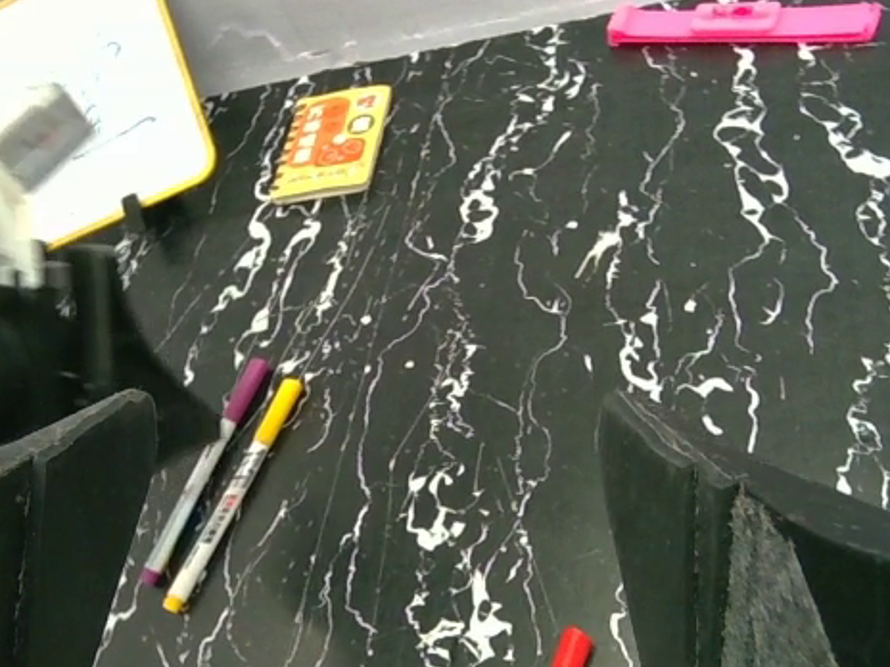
Which of the pen at pixel (288, 391) or the red cap at pixel (574, 641) survives longer if the picture is cropped downward from its top? the red cap
Viewing this photo on a small screen that starts at the top and scrolls down, which of the red cap at pixel (574, 641) or the pen at pixel (288, 391) comes into view first? the pen
To slide the pen at pixel (288, 391) to the horizontal centre of the photo, which way should it move, right or left? right
Annotating this image, I draw a line starting at the gripper and ending at the pen at pixel (288, 391). Does it head right or left? left
From the camera's view, which way should the gripper move to reach the red cap at pixel (574, 641): right or left? right
